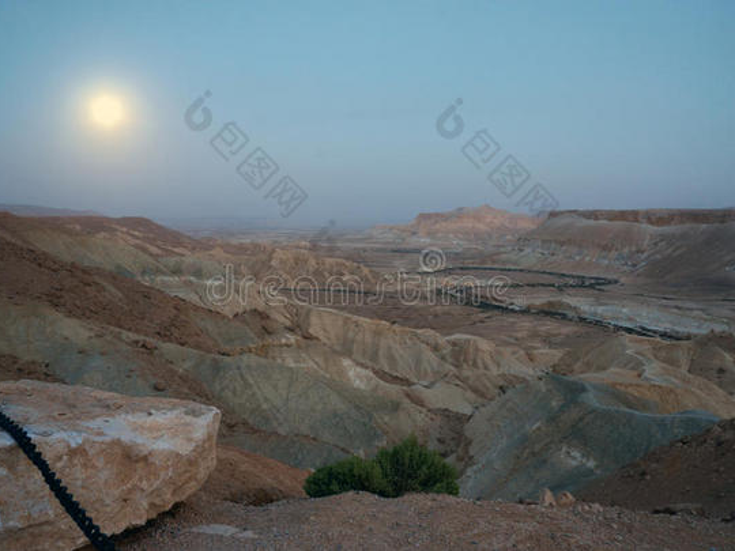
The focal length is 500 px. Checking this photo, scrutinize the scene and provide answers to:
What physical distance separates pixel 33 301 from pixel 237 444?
9.81 m

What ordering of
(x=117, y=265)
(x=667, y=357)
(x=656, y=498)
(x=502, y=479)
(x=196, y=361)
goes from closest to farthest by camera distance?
(x=656, y=498), (x=502, y=479), (x=196, y=361), (x=667, y=357), (x=117, y=265)

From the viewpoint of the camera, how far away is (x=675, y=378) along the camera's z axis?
2659cm

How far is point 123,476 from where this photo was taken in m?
4.62

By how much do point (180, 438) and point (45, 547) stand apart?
58.1 inches

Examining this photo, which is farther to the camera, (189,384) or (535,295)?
(535,295)

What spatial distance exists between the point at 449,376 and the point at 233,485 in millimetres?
27372

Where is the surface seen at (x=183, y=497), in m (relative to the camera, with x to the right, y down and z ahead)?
(-1.96, 2.37, 5.37)

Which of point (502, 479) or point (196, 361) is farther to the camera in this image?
point (196, 361)

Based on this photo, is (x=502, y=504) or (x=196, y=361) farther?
(x=196, y=361)

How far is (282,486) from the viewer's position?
10.5 metres

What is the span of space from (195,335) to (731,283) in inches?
3053

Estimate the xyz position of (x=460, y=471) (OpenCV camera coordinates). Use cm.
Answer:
(367, 773, 1990)

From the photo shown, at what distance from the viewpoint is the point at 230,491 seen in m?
8.11

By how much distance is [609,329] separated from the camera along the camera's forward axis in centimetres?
5369

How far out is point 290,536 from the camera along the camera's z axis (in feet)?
16.0

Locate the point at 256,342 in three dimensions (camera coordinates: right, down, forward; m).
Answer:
(-6.97, 4.20, 31.70)

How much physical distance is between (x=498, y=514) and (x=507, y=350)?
3713 cm

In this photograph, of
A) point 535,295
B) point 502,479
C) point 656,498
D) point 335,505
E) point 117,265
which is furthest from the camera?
point 535,295

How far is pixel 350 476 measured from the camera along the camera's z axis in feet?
33.0

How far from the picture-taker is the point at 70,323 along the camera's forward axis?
18703 mm

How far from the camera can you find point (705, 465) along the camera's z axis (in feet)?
31.9

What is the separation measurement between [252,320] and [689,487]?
31.5 metres
